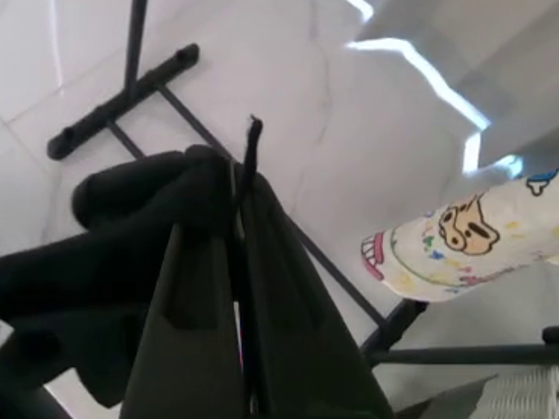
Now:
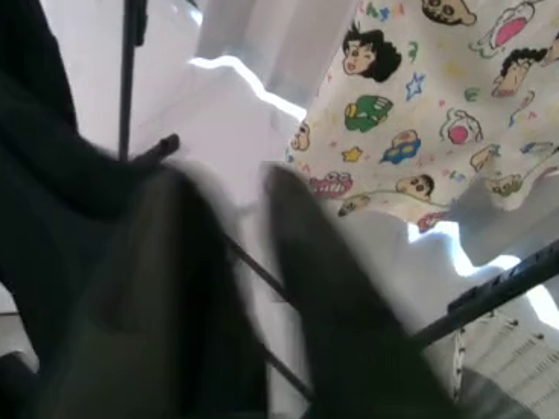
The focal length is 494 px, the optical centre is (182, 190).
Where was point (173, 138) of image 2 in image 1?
[193, 50]
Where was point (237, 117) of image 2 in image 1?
[271, 24]
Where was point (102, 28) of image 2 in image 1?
out of view
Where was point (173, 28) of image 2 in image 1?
out of view
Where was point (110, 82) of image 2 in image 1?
out of view
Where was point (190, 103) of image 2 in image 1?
[214, 3]
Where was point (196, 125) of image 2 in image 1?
[220, 32]
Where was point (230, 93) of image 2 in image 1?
out of view
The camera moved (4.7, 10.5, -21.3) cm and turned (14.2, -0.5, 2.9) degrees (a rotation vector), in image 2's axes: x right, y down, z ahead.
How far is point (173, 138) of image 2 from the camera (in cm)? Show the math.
Match in image 1: (193, 50)
Lens distortion: small
Corrected for the turn = (193, 50) rotated by (-14.2, 0.5, -2.9) degrees = (193, 175)
Disparity in y = 175 - 138 = 37 px
Pixels from centre = 175 - 190 = -15 px
Depth = (focal length · move down - pixels from centre · move ahead) / disparity = (494 · 10.5 - (-15) · (-21.3)) / 37 = (5187 - 319.5) / 37 = 4867.5 / 37 = 131.6 cm
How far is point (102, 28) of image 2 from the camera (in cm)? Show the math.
Match in image 1: out of view, so can't triangulate
Depth by eye ≈ 154.8 cm
